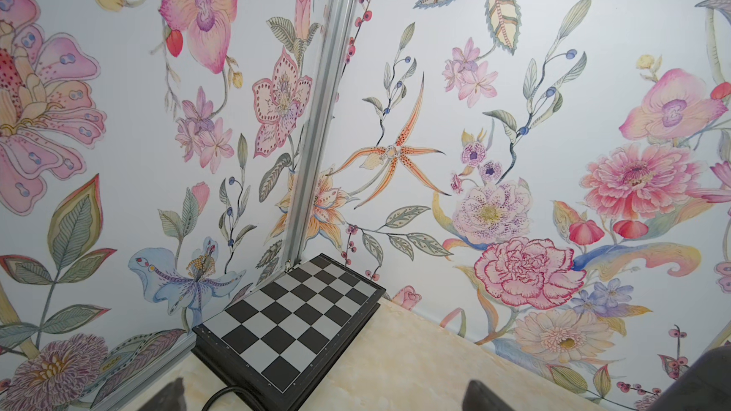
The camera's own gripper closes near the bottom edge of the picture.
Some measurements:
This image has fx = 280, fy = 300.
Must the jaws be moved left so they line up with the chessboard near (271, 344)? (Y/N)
Y
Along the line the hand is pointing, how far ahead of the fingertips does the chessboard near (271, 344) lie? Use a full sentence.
Moving straight along its axis, the tool tip reaches the level of the chessboard near (271, 344) after 21.2 centimeters.
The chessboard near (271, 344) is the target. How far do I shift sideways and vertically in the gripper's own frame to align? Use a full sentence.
Aligning the claw with the chessboard near (271, 344) in the end effector's frame takes 7.1 centimeters to the left and 19.9 centimeters down.
